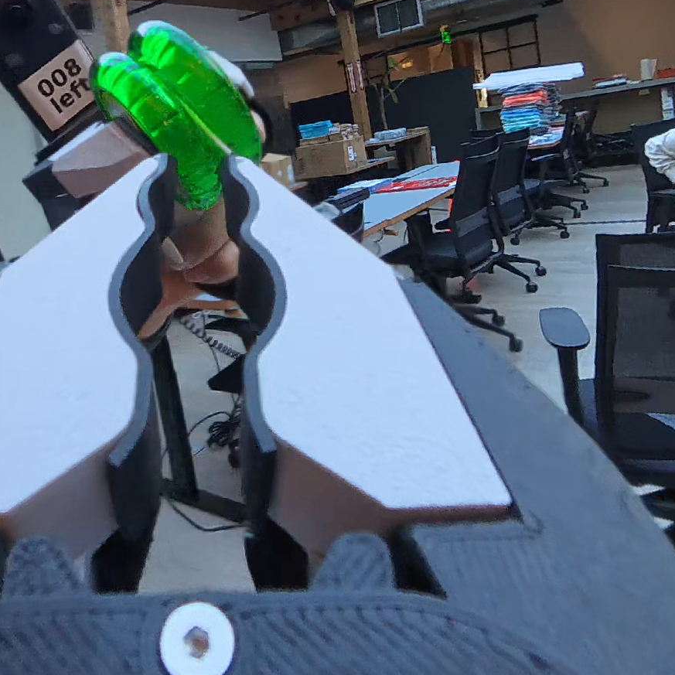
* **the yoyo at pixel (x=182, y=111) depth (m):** 0.153
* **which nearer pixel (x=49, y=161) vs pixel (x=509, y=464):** pixel (x=509, y=464)
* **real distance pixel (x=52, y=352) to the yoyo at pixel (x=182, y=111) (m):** 0.097
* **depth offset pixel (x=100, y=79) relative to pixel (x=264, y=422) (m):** 0.079
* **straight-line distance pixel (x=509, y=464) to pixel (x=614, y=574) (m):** 0.013
